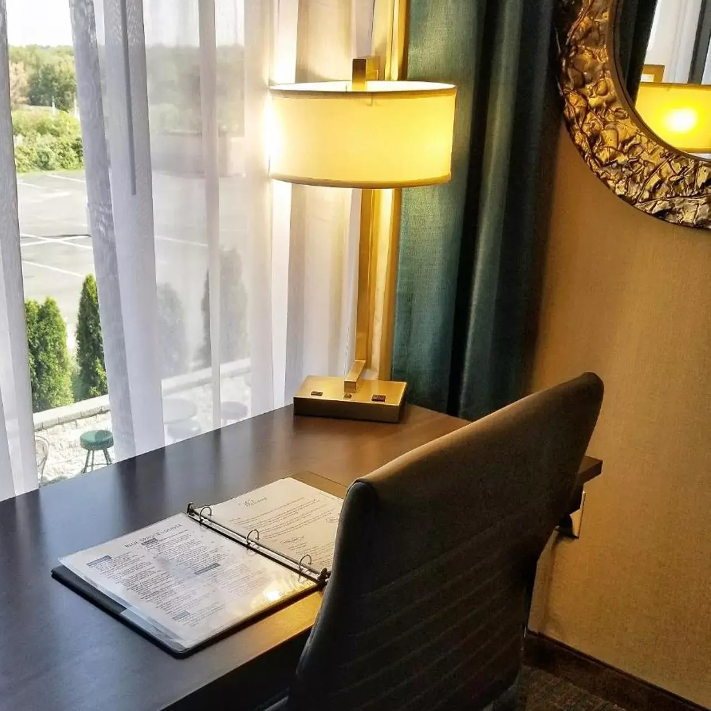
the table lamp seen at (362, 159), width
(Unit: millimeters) Probably around 314 mm.
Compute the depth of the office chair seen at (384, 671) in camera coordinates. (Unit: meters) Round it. Approximately 1.75 m.
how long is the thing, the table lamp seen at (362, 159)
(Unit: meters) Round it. Around 0.65 m, longest side.
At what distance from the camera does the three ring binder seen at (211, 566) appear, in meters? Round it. Approximately 1.97 m.
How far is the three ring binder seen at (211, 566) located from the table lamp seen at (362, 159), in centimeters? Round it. About 83 cm apart.
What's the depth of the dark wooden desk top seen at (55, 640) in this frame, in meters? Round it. About 1.81 m.
